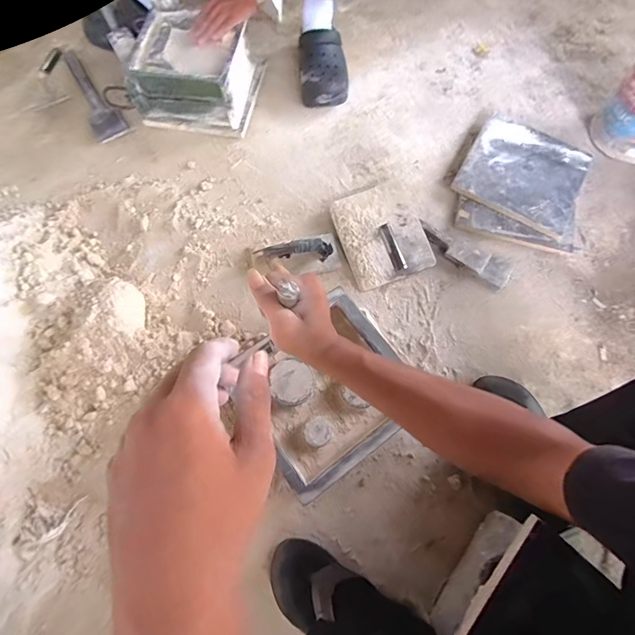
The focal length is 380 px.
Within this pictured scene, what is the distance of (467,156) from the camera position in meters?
0.85

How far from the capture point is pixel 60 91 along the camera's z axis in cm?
94.3

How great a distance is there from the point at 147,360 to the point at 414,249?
1.858 ft

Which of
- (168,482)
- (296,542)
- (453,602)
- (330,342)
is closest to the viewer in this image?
(168,482)

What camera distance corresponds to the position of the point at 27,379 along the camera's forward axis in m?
0.71

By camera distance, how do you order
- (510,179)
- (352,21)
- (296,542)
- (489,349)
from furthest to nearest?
(352,21), (510,179), (489,349), (296,542)

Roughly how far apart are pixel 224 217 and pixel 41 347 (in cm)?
43.1

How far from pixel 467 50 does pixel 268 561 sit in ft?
4.02

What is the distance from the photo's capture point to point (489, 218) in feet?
2.67

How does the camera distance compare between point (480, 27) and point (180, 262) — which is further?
point (480, 27)

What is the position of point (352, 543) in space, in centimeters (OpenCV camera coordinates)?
(5.8, 37.3, 63.9)

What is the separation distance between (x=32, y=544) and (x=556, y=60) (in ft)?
4.92

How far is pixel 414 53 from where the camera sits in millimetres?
968

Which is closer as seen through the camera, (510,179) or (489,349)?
(489,349)

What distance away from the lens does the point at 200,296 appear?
2.546 ft

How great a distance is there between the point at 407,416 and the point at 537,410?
0.42 m

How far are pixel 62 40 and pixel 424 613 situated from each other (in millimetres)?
1506

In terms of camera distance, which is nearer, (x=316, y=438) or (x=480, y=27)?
(x=316, y=438)

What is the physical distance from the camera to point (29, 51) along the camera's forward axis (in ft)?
3.32

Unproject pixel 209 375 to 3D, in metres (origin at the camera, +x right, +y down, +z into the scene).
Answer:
(-0.057, 0.031, 0.204)

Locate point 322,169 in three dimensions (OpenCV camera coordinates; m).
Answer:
(0.012, -0.337, 0.871)

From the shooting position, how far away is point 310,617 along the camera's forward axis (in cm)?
57.0

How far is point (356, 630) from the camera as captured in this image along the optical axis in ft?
1.72
